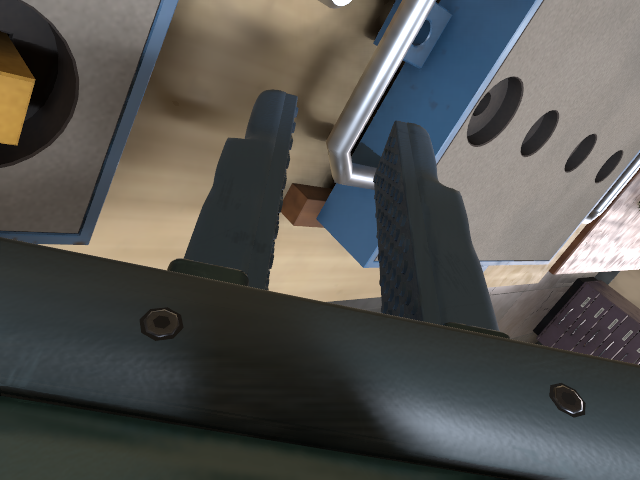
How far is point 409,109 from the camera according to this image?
280mm

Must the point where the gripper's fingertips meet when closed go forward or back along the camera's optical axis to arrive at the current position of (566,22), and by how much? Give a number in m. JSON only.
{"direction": "forward", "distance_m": 0.111}

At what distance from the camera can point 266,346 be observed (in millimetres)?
61

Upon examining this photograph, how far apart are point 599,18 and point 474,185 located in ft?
0.35

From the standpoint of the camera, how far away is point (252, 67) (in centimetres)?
25.0

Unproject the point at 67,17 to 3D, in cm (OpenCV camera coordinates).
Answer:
(-6.9, -6.1, 14.4)

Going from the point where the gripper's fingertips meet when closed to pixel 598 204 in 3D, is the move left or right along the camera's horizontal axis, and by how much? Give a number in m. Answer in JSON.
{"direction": "right", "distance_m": 0.274}

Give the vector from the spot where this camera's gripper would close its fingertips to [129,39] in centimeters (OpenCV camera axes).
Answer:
(-6.2, -3.1, 0.7)

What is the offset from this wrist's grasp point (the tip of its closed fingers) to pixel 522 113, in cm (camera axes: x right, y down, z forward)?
(10.7, -4.1, 14.3)

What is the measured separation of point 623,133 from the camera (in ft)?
1.33

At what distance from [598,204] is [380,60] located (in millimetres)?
405

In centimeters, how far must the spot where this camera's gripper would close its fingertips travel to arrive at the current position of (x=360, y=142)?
15.5

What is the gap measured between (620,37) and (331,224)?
0.20 meters

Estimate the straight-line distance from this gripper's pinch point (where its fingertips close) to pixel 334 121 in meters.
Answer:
0.16

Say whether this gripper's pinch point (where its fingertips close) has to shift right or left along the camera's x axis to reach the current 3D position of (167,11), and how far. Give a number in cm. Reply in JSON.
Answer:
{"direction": "left", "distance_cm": 5.1}

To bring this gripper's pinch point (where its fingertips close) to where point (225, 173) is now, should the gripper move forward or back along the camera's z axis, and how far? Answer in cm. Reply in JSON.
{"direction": "back", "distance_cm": 4.4}

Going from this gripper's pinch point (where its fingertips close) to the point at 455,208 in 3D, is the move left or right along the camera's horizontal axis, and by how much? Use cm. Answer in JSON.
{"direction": "right", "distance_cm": 2.5}

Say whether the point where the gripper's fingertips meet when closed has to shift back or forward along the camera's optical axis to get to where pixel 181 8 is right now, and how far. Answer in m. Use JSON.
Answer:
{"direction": "forward", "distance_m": 0.062}

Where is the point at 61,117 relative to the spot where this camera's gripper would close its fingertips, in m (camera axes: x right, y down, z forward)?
(-0.085, -0.009, 0.014)

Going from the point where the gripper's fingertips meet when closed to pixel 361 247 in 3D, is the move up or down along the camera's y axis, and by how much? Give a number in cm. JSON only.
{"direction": "down", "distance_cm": 3.3}
